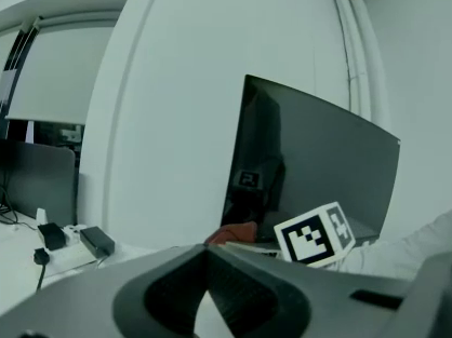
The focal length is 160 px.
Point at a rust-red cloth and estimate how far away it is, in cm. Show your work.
Location: (246, 231)
Endpoints: (210, 234), (257, 231)
Apparent span = sqrt((257 - 210)**2 + (234 - 231)**2) = 47 px
Physical span ~ 8.6 cm
Depth = focal length * physical span / apparent span = 160 * 8.6 / 47 = 29.3 cm
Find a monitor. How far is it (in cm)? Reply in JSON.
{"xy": [303, 154], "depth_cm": 32.5}
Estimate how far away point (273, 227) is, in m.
0.34
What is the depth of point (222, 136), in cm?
55.0
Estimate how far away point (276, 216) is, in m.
0.33
